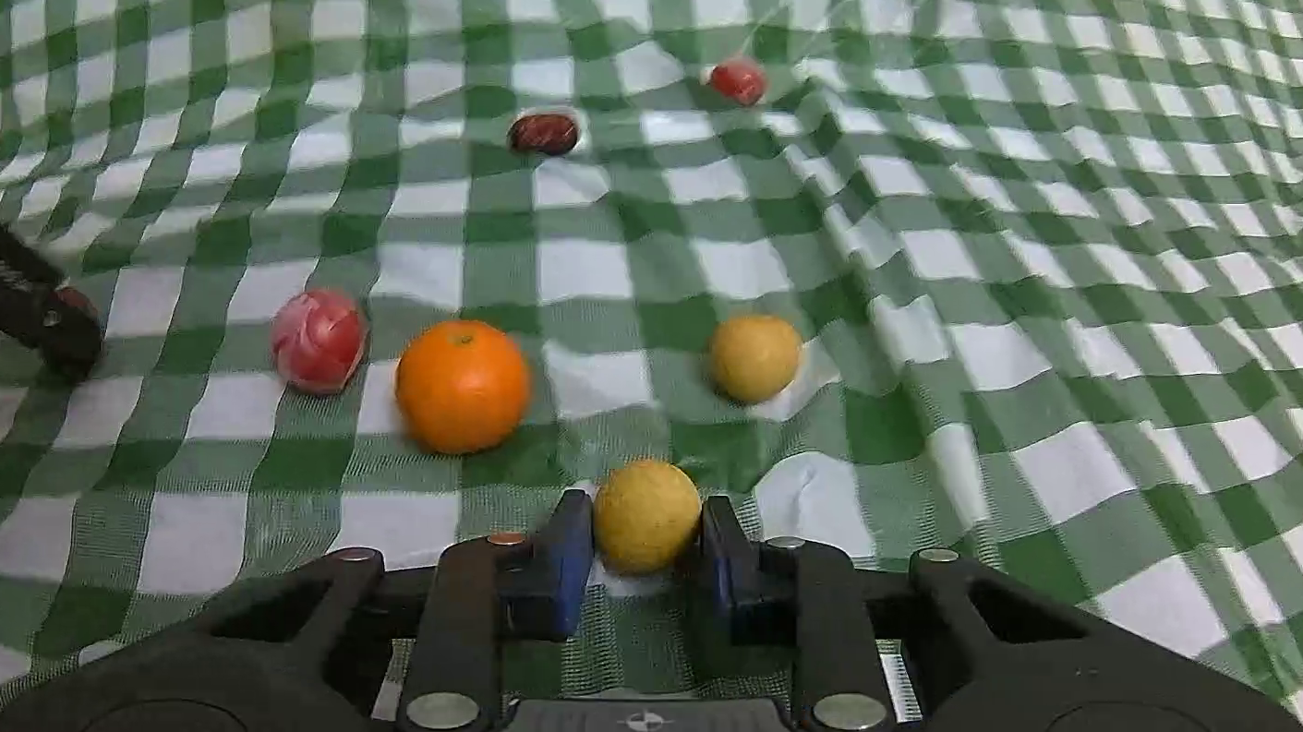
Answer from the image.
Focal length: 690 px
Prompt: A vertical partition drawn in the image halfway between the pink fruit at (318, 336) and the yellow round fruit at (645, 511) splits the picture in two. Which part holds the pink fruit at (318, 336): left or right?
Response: left

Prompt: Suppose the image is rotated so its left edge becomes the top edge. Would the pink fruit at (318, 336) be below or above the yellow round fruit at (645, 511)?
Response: above

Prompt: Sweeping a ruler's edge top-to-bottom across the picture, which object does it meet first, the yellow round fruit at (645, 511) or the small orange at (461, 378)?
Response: the small orange

